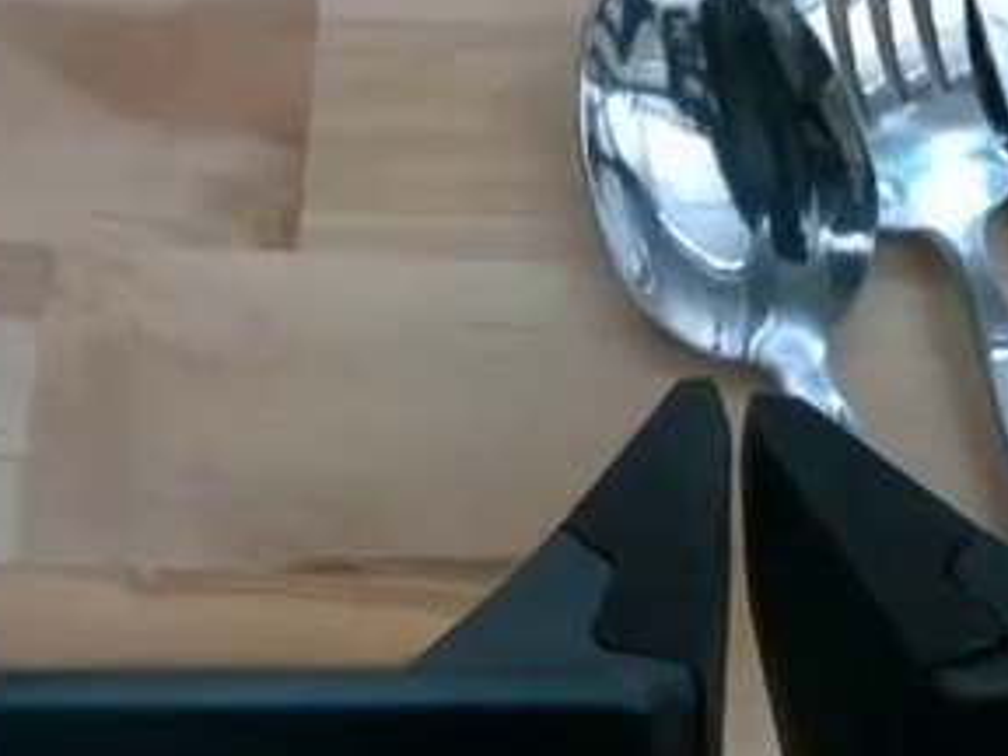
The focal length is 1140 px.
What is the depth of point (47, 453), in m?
0.152
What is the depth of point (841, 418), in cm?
15.5
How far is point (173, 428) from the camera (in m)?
0.153
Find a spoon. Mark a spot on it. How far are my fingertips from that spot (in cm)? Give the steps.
Where the fingertips would meet: at (738, 431), depth ~ 11.0 cm
Spoon: at (722, 169), depth ~ 15.2 cm
Forward = object depth - fingertip depth = 15.2 - 11.0 = 4.2 cm
Right of the fingertips ~ 0.2 cm
Down from the fingertips ~ -2.8 cm
Total distance = sqrt(forward**2 + right**2 + down**2) = sqrt(4.2**2 + 0.2**2 + (-2.8)**2) = 5.1 cm
